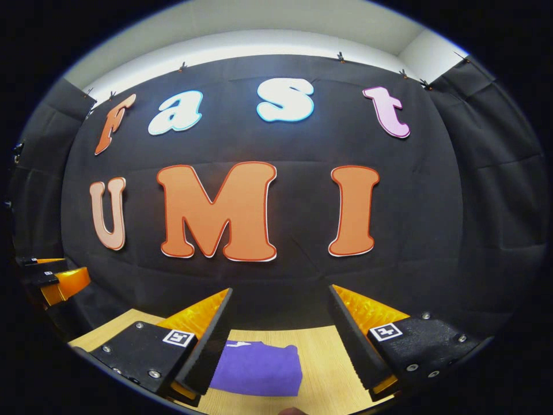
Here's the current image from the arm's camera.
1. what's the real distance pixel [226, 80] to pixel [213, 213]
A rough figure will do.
Around 53 centimeters, point to point.
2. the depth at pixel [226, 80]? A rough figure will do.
Roughly 49 centimeters from the viewpoint.
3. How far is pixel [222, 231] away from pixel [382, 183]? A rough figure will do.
I get 50 centimeters.
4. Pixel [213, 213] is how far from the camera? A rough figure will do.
That's 48 centimeters.
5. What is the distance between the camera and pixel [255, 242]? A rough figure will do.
It's about 49 centimeters away.
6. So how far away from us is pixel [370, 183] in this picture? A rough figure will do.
It's 50 centimeters away.
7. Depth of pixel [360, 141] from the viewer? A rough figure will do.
50 centimeters, roughly.
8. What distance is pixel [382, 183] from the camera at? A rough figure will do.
50 centimeters, roughly.
